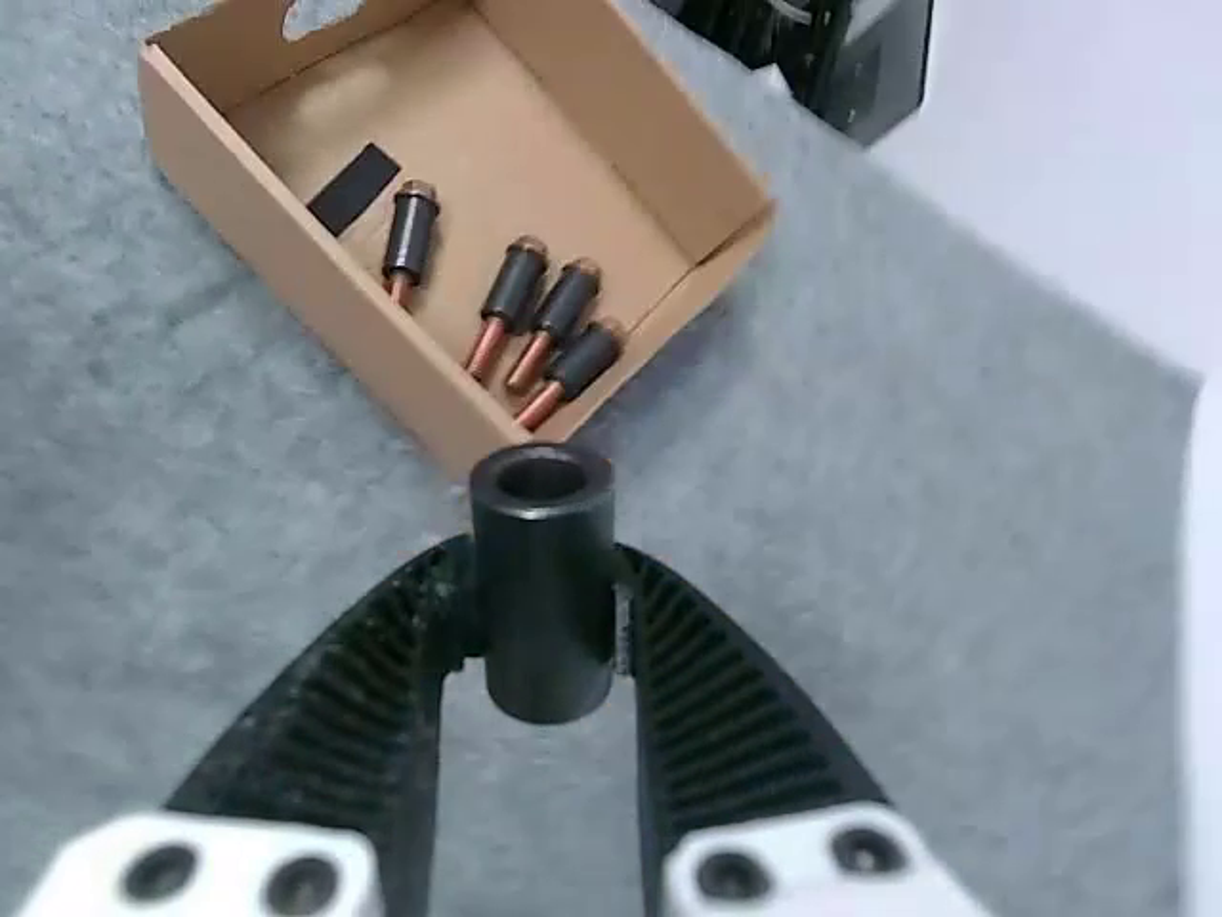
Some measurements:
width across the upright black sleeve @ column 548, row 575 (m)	0.022
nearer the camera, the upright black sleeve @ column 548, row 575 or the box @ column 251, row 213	upright black sleeve
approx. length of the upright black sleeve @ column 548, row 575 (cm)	4.3
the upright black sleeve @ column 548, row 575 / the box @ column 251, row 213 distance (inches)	9.7
